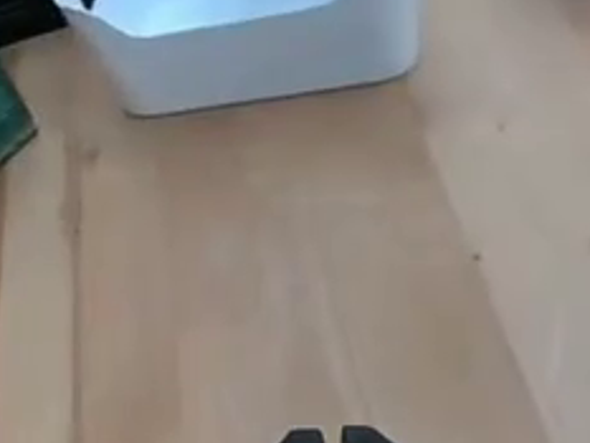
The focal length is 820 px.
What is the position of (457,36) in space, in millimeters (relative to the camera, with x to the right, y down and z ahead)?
(90, -103, 482)

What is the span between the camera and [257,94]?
477 mm

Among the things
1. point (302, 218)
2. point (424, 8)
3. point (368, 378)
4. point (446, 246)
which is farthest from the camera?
point (424, 8)

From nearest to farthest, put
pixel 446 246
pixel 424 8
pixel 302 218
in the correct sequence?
pixel 446 246 → pixel 302 218 → pixel 424 8

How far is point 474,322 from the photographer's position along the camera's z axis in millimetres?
348

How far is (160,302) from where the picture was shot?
0.395m

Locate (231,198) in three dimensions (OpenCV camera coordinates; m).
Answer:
(-0.034, -0.011, 0.433)

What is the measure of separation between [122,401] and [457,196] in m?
0.184

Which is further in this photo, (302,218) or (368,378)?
(302,218)

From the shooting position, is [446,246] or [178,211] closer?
[446,246]

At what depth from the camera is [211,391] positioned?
0.353m

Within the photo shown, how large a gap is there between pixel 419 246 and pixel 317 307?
5.5 cm

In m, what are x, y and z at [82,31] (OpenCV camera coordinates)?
(-0.117, -0.103, 0.456)

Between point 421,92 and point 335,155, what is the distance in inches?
2.42

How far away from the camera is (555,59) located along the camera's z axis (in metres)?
0.451

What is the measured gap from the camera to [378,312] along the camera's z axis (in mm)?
362

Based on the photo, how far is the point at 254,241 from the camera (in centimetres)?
40.9

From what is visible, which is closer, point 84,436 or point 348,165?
point 84,436

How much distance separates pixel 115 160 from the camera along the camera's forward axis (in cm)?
47.7

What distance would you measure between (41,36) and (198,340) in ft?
1.052

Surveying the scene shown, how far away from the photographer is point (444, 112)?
0.441 metres

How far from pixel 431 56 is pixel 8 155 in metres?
0.257

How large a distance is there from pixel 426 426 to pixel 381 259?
0.296 feet
